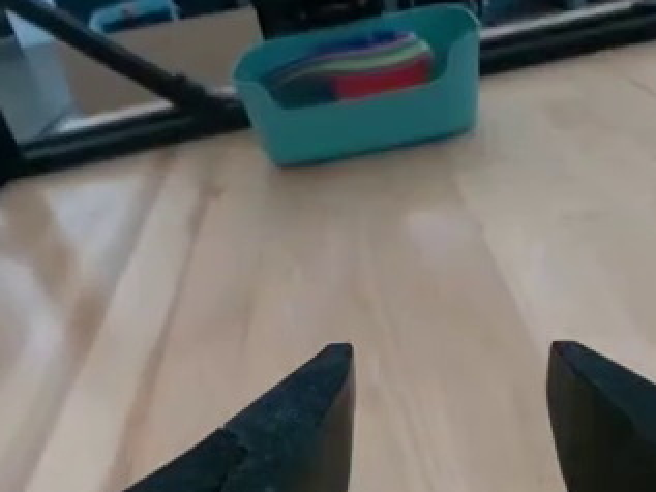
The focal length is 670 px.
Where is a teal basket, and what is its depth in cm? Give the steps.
Pixel: (323, 133)
Opposite edges: (246, 109), (477, 63)
Span in the image = √((477 - 246)² + (109 - 63)²) = 236 px
Real span ≈ 17.7 cm
Depth = focal length · real span / span in the image = 670 · 17.7 / 236 = 50.2 cm
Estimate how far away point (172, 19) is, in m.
2.281
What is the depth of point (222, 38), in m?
2.079
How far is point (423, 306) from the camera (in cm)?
34.5
